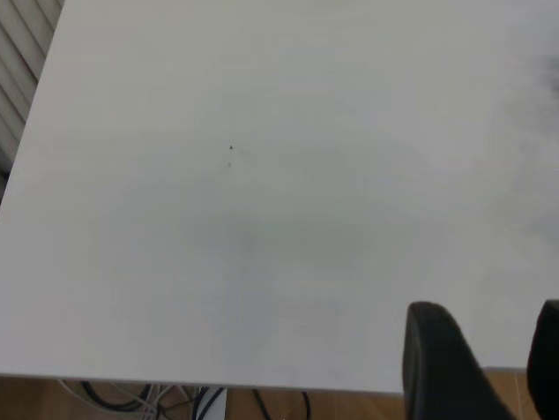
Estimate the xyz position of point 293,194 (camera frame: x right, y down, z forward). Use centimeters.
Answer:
(1.3, -1.5, 52.7)

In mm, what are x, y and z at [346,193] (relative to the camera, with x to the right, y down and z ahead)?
(66, -16, 526)

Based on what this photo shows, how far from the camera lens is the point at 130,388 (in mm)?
1478

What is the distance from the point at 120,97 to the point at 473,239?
391mm

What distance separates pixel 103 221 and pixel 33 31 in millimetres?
364

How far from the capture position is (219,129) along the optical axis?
0.565 meters

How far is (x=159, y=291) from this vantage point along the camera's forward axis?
0.484 m

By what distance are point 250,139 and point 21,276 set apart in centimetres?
25.1

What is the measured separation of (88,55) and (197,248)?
276mm

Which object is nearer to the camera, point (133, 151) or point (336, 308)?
point (336, 308)

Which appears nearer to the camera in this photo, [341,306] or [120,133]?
[341,306]

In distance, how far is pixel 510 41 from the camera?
2.007 feet

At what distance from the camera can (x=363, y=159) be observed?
544 millimetres

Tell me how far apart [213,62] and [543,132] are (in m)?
0.357

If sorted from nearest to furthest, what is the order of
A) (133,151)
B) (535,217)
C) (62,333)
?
(62,333)
(535,217)
(133,151)

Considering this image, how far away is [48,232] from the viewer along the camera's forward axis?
51.4 cm

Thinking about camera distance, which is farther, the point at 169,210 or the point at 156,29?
the point at 156,29

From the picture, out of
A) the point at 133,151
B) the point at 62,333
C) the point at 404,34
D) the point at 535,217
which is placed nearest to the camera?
the point at 62,333

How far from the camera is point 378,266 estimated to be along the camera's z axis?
1.608 ft

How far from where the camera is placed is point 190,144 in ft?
1.831

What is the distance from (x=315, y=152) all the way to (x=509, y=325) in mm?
241

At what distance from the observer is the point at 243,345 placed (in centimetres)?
46.0

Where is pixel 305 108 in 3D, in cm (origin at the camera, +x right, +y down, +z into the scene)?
(2.8, -10.9, 57.6)
